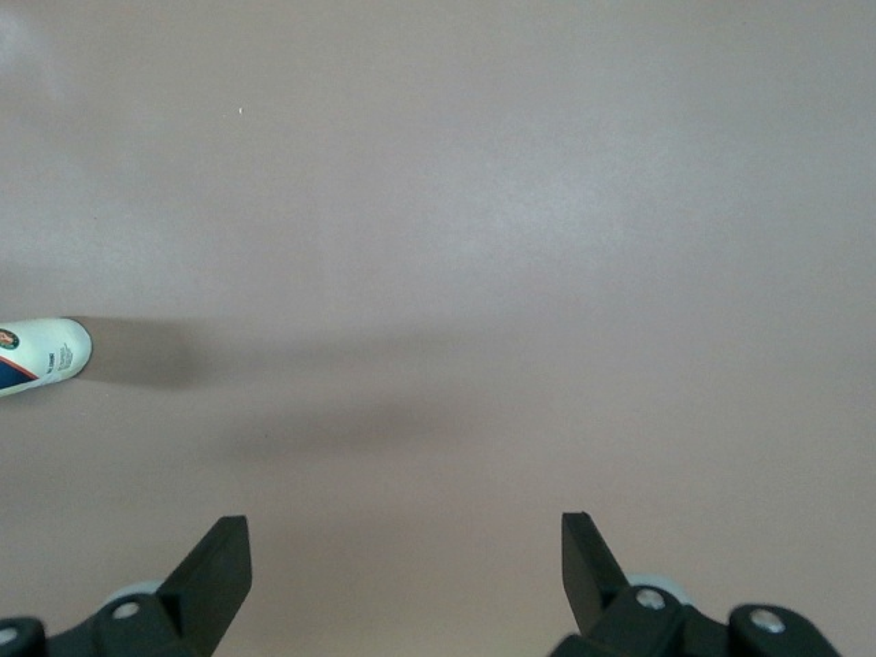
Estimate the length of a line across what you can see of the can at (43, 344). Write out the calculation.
Real size ≈ 7.2 cm
Endpoints: (41, 319), (47, 384)
Apparent size = √((47 - 41)² + (384 - 319)²) = 65 px
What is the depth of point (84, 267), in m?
0.61
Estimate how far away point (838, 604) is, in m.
0.63
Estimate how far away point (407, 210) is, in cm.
58.8
